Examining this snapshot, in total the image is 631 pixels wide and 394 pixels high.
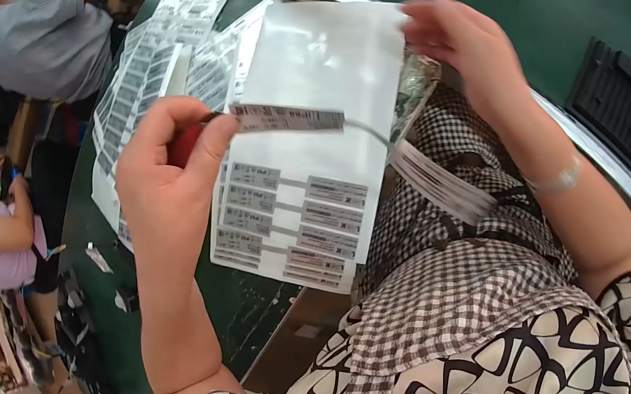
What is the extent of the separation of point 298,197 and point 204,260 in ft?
0.553

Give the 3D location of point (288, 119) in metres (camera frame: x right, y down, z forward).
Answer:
(-0.016, -0.046, 0.182)

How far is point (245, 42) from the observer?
384mm

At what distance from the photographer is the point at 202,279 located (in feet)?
1.347

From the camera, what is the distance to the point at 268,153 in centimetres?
36.8

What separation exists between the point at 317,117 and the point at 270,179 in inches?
7.83

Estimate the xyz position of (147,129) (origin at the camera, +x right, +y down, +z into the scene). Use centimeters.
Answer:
(-9.5, -3.8, 15.5)

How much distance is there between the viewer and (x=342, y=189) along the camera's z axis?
1.092 ft

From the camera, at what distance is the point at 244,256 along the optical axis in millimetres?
384

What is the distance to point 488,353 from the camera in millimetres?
153

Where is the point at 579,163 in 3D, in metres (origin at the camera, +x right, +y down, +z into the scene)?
(0.215, -0.029, 0.187)

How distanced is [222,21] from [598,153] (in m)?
0.547

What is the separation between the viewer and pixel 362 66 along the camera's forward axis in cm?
32.4

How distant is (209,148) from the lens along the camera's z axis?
0.176m

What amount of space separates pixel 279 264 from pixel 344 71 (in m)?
0.236

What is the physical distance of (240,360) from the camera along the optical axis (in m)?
0.395

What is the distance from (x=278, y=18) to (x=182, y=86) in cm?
17.2
